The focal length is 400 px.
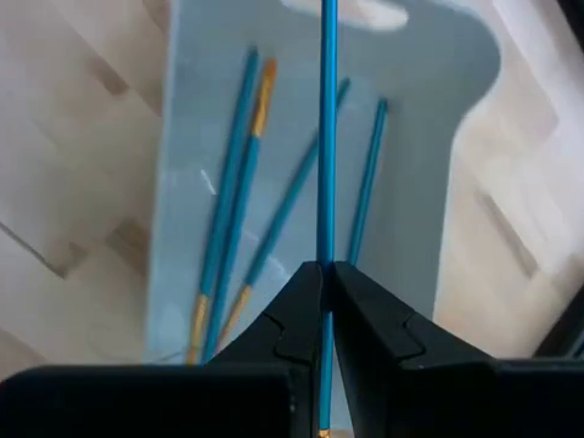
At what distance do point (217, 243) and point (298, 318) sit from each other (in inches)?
5.69

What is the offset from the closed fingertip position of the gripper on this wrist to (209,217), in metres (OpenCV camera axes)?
(-0.055, -0.020, 0.103)

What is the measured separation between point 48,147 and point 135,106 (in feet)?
0.14

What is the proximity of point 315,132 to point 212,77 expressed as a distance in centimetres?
6.4

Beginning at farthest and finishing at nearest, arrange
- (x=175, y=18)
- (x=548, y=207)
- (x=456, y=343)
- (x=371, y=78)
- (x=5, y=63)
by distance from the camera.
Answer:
(x=548, y=207), (x=371, y=78), (x=175, y=18), (x=5, y=63), (x=456, y=343)

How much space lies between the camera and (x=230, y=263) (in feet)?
0.71

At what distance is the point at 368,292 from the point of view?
8.6cm

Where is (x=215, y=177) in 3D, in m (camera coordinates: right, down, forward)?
(-0.040, -0.022, 0.211)

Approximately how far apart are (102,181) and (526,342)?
1.020 ft

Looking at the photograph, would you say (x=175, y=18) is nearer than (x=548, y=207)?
Yes

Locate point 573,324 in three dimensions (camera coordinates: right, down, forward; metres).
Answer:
(0.219, 0.082, 0.306)

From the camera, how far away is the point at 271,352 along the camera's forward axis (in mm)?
62

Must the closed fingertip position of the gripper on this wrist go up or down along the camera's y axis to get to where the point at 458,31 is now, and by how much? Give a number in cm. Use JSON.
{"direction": "up", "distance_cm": 9.7}

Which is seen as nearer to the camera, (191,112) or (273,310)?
(273,310)

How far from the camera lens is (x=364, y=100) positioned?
238 mm

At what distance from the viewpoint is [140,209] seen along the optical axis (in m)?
0.20

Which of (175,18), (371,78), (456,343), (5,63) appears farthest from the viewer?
(371,78)

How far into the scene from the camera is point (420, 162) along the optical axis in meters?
0.20

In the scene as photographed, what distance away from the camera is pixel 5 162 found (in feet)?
0.58

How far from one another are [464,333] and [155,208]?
22.1 cm

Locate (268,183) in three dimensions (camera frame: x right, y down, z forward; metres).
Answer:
(-0.013, -0.020, 0.221)

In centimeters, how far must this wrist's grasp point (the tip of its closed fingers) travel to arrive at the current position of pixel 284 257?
12.0

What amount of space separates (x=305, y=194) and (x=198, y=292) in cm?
8.0

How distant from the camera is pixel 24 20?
0.581 feet

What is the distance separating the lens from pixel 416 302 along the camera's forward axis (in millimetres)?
200

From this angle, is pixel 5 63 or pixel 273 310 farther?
pixel 5 63

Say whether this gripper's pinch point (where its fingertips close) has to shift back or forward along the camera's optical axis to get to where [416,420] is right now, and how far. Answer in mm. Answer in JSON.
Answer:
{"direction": "back", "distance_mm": 53}
